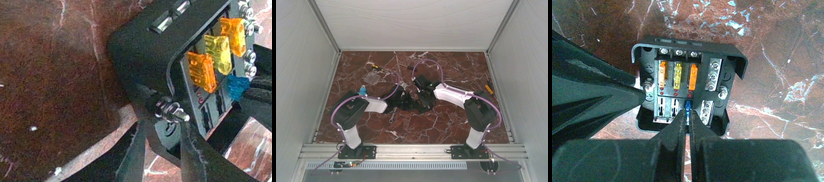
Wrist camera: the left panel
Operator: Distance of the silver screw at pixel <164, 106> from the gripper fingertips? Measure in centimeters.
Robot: 1.2 cm
